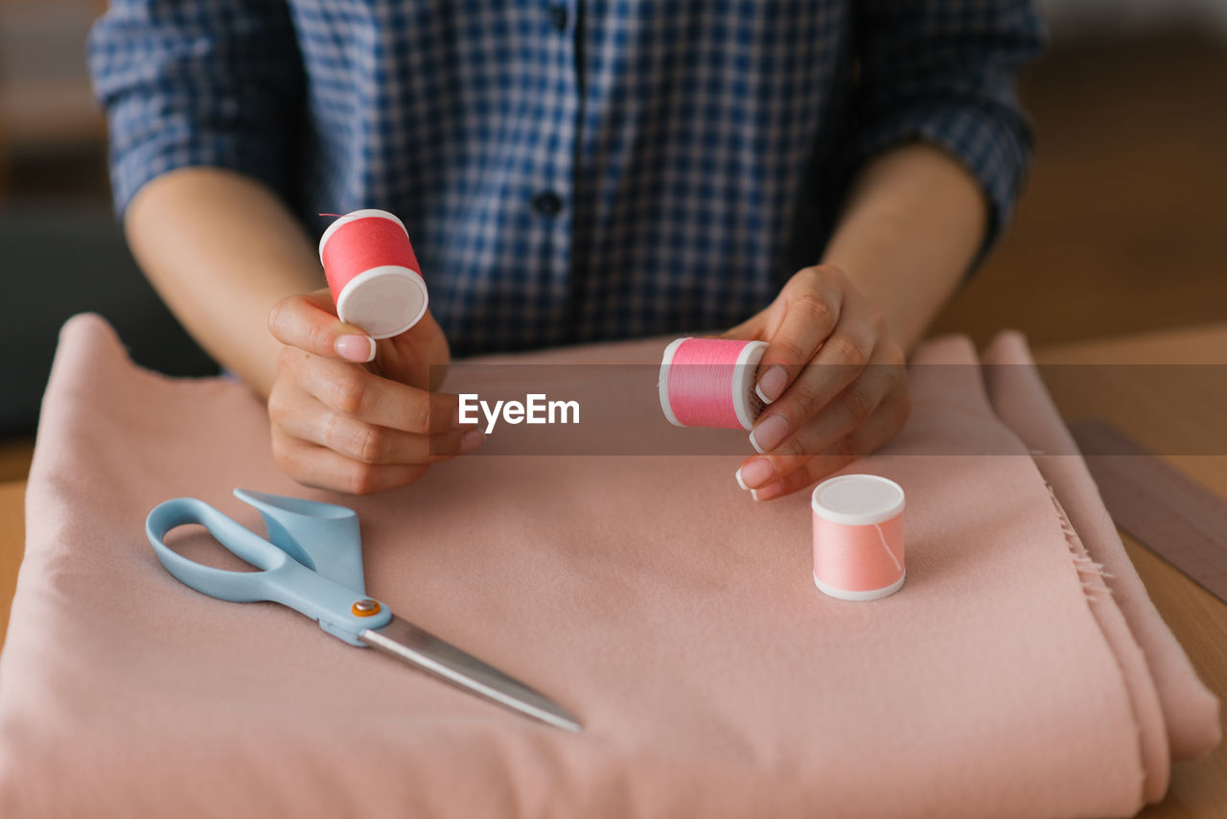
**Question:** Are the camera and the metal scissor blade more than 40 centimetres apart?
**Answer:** yes

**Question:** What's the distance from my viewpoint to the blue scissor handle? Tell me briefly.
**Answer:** Somewhere near 67.5 centimetres.

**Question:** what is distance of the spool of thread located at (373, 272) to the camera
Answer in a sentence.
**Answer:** The spool of thread located at (373, 272) sits about 68.0 centimetres away.

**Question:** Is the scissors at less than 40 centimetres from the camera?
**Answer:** no

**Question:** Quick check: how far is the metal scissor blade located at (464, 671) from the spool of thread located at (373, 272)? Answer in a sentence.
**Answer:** They're about 15.7 centimetres apart.

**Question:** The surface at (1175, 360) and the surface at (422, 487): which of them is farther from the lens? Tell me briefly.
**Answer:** The surface at (1175, 360), I'd say.

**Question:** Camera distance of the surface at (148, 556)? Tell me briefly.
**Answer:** Depth: 70.9 centimetres.

